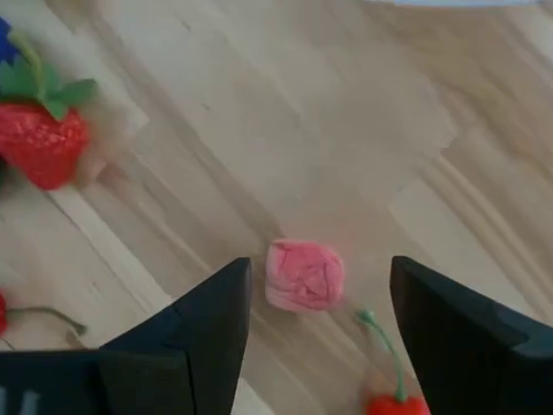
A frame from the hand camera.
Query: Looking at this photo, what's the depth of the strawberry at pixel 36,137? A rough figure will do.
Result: about 14 cm
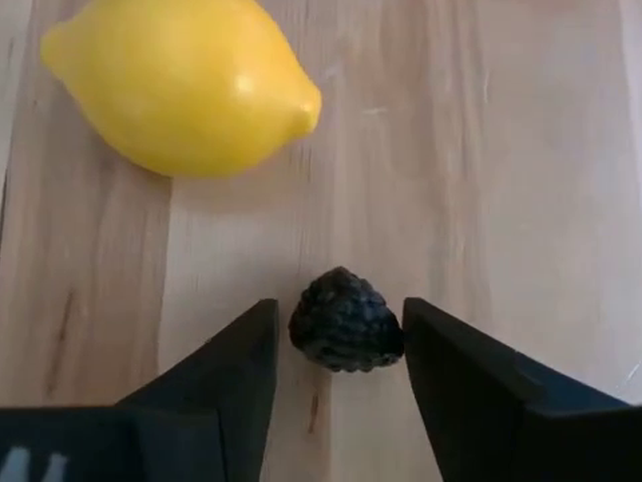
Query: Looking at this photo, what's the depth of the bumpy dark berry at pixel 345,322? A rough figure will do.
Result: about 10 cm
